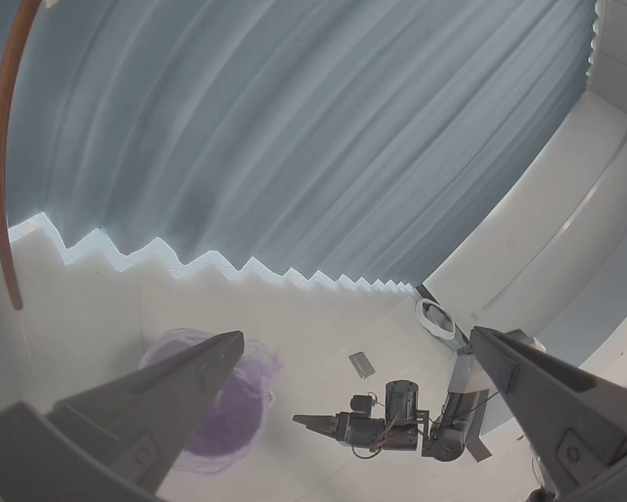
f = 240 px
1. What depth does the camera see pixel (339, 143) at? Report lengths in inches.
Maybe 28.7 inches.
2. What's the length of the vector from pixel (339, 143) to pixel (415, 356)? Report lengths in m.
Looks like 1.294 meters.
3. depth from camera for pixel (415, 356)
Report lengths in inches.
Pixel (415, 356) sits about 53.8 inches away.
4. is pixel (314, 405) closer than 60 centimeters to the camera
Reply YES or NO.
NO
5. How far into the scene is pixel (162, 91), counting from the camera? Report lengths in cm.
45.2 centimeters.
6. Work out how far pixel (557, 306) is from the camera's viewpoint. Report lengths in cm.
Maybe 141.0 centimeters.
